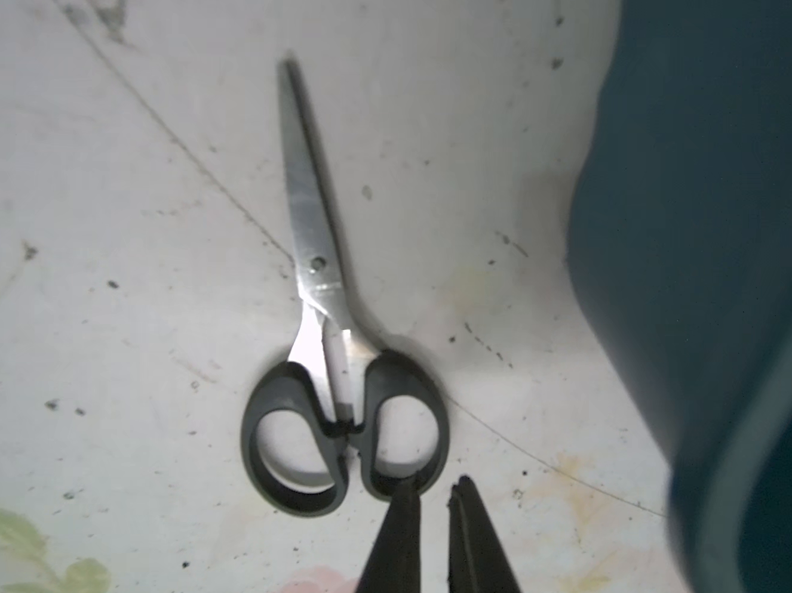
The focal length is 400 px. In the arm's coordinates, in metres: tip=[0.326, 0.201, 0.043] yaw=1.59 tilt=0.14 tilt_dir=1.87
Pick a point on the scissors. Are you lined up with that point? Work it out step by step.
Scissors: pixel (382, 374)
Where the gripper would land: (420, 413)
Offset right in the image ≈ -0.011 m
Offset up in the image ≈ 0.016 m
Image right, in the arm's axes = (cos(yaw), sin(yaw)) = (cos(1.59), sin(1.59)) = (-0.019, 1.000)
Image up, in the arm's axes = (-sin(yaw), cos(yaw)) = (-1.000, -0.019)
Move = offset right × image right + offset up × image up = -0.011 × (-0.019, 1.000) + 0.016 × (-1.000, -0.019) = (-0.016, -0.011) m
Target = tip + move = (0.326, 0.201) + (-0.016, -0.011) = (0.310, 0.190) m
Length of the move = √((-0.016)² + (-0.011)²) = 0.019 m
Lined up (within 0.02 m)? 0.019 < 0.02, so yes
